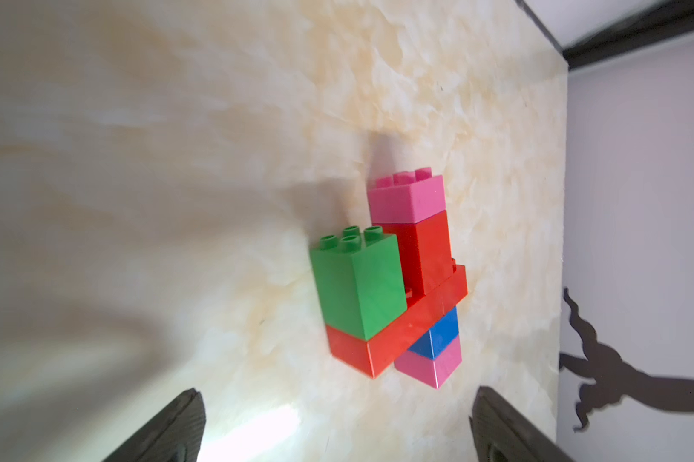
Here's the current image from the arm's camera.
1. Robot, how far up or down in your own frame do you need to shift to line up with the green brick at [357, 266], in m?
up by 0.020m
2. Would you say the pink brick at [405, 197] is less than 0.067m from the gripper's fingertips?
no
3. Where does the green brick at [357, 266] sit laterally compared with the fingertips, in m?
right by 0.011m
4. How far in front of the tool tip does the green brick at [357, 266] sit along the gripper's axis, ignoring sideways offset, in m?
0.051m
